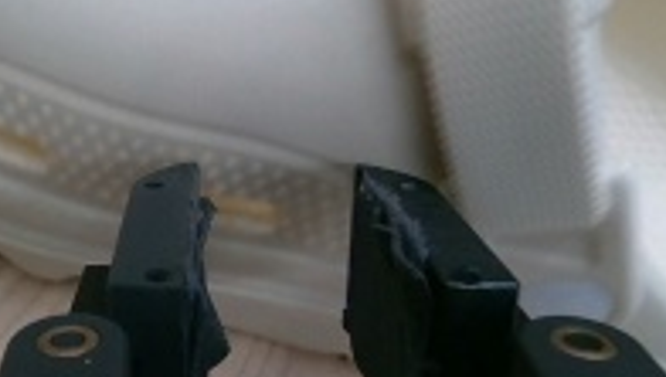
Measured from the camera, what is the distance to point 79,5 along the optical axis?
93 mm

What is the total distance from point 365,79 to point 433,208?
2.3 cm

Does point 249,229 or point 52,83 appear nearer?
point 52,83

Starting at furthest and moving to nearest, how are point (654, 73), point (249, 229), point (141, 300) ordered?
1. point (654, 73)
2. point (249, 229)
3. point (141, 300)

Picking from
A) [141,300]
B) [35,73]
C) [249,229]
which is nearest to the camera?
[141,300]

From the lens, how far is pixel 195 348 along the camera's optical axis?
79mm

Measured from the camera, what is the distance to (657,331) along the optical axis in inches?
5.63

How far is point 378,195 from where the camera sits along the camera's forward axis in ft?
0.322

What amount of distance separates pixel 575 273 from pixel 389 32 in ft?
0.160

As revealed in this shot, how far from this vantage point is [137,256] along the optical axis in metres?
0.077

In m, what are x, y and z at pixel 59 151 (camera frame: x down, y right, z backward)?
(-0.005, -0.039, -0.100)

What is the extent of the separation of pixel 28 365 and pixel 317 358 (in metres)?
0.100

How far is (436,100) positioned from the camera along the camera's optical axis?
10.3 centimetres

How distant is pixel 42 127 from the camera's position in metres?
0.097

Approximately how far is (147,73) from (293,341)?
0.074 m

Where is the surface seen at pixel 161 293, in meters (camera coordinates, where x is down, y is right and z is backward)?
(0.011, -0.017, -0.072)

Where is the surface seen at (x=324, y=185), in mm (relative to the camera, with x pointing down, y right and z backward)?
(0, -2, -110)

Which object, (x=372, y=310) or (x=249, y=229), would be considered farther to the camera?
(x=249, y=229)

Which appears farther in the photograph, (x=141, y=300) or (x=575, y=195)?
(x=575, y=195)

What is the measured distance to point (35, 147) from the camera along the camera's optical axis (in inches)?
3.92

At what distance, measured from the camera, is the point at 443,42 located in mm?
98
